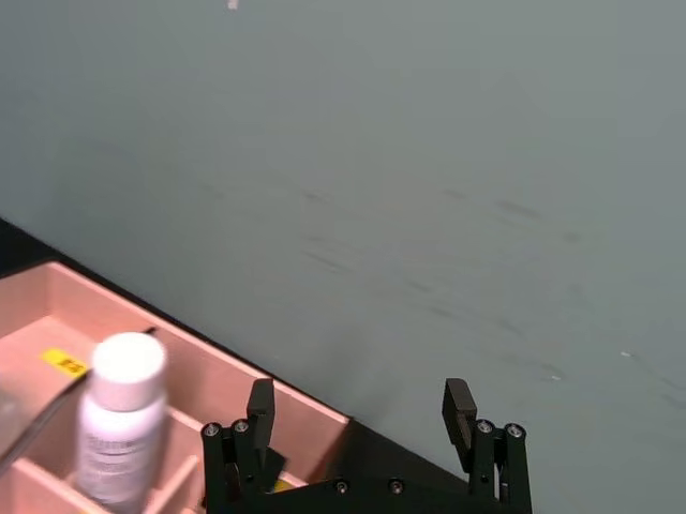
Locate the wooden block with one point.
I don't see any wooden block in this image.
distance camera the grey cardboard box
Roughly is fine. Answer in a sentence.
I don't see any grey cardboard box in this image.
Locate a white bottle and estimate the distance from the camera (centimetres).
x=121, y=423, 22 centimetres
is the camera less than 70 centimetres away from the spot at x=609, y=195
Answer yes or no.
yes
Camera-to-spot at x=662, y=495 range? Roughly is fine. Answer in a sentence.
That's 40 centimetres.
